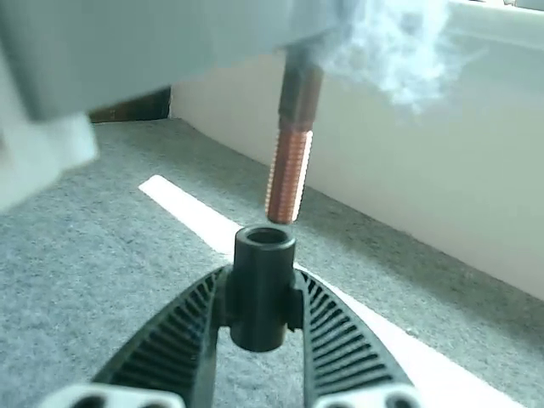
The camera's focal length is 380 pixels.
Q1. how far is it the held bolt at pixel (289, 161) to the black sleeve at pixel (264, 285)
In inches, please.
A1. 1.5in

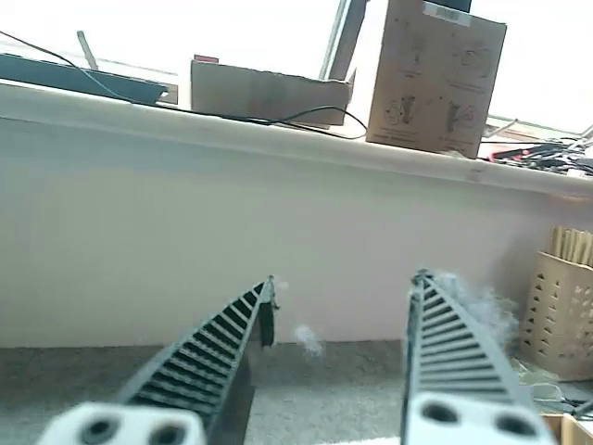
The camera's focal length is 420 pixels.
Q2. how far is it the wicker holder at pixel (561, 301) to the spot at pixel (586, 88)
In inches, please.
A2. 40.4in

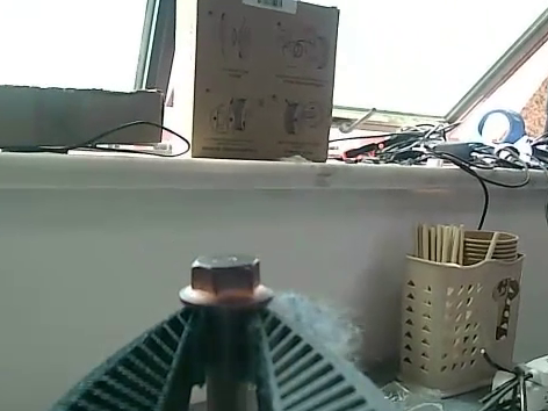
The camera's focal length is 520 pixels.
Q3. how far is it the brown carton at pixel (259, 70) to the shank at pixel (225, 372)
In inches, please.
A3. 20.8in

